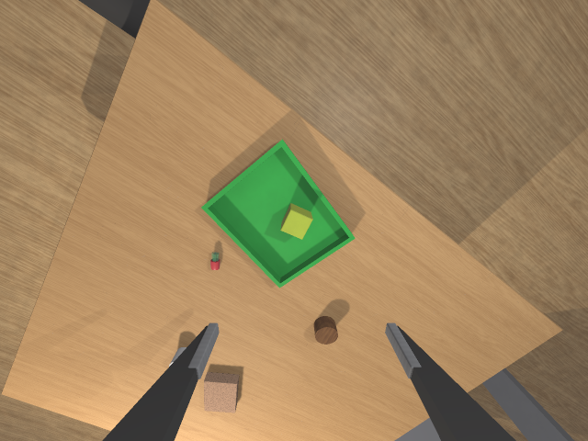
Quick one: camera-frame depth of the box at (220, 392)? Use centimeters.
50.0 cm.
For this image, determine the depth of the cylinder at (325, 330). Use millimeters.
425 mm.
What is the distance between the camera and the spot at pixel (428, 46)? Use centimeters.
84.5 cm.
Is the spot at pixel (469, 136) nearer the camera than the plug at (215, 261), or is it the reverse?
The plug at (215, 261).
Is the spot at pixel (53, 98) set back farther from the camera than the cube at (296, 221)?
Yes.
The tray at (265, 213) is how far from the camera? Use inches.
14.4 in.
